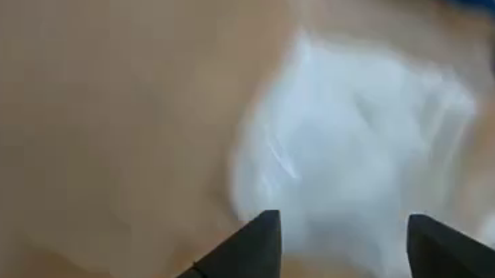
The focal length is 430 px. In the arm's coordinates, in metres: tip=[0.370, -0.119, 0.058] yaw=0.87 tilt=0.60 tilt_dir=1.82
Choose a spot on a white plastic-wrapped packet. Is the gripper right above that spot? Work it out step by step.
White plastic-wrapped packet: pixel (353, 131)
Spot straight below the gripper: (295, 226)
Offset right in the picture: about 0.021 m
Offset up in the picture: about 0.032 m
Picture right, in the arm's axes = (cos(yaw), sin(yaw)) = (cos(0.87), sin(0.87)) = (0.645, 0.764)
Picture up, in the arm's axes = (-sin(yaw), cos(yaw)) = (-0.764, 0.645)
Move = offset right * picture right + offset up * picture up = 0.021 * (0.645, 0.764) + 0.032 * (-0.764, 0.645) = (-0.011, 0.037) m
Goal = tip + move = (0.370, -0.119) + (-0.011, 0.037) = (0.359, -0.082) m
Length of the move = sqrt((-0.011)^2 + 0.037^2) = 0.039 m
Lined up (within 0.02 m)? 0.039 >= 0.02, so no
